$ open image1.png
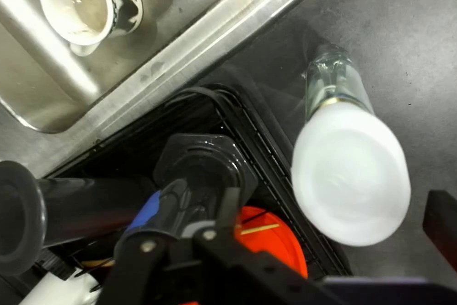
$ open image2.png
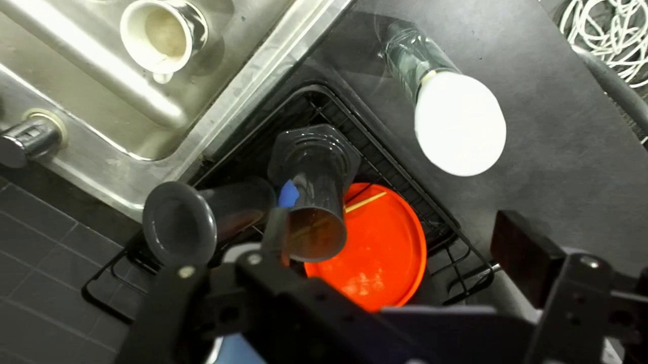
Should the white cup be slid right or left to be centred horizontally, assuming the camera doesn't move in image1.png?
right
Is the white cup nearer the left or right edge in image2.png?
left
